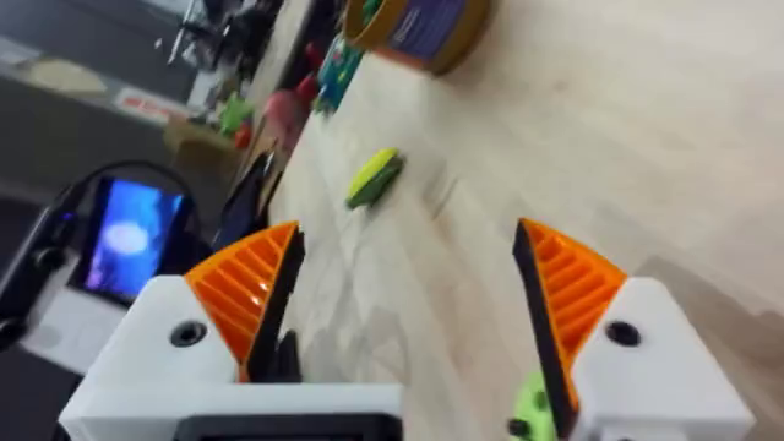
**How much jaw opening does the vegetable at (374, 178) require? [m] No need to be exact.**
0.04m

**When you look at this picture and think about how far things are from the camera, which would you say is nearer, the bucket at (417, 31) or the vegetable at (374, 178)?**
The bucket

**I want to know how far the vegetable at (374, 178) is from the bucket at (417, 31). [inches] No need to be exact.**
6in

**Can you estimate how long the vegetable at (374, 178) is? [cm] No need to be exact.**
9cm

